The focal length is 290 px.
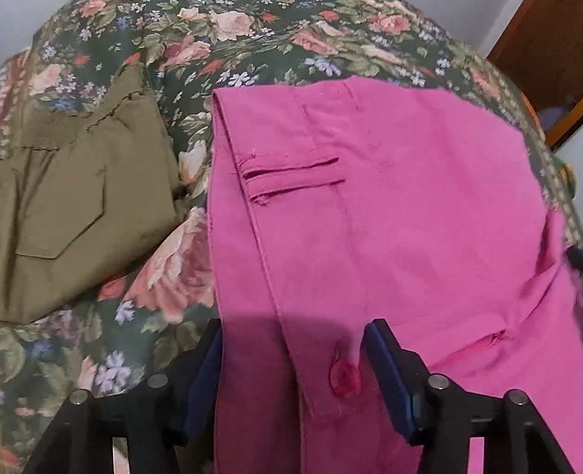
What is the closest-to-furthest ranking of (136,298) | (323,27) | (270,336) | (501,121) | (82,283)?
(270,336), (136,298), (82,283), (501,121), (323,27)

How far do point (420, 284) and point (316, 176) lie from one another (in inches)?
2.87

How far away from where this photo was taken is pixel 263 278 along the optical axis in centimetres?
10.8

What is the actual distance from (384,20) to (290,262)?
0.37 meters

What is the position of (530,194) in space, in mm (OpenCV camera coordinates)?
(228, -45, 203)

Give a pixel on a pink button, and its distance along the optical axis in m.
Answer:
[344, 378], 0.097 m

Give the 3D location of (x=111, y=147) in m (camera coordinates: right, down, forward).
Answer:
(-0.141, -0.071, 0.186)

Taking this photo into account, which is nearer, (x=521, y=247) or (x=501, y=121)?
(x=521, y=247)

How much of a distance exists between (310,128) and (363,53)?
14.1 cm

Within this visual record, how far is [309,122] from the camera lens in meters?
0.14

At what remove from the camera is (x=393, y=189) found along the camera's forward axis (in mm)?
147

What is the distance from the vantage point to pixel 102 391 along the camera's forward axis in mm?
102

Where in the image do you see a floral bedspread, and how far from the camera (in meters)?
(250, 12), 0.294 meters

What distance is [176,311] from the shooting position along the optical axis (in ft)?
0.40

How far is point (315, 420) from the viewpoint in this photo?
0.09 metres

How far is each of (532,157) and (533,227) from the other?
0.14m

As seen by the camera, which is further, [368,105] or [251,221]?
[368,105]

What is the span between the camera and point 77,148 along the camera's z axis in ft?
0.65

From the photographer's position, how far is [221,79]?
181 millimetres
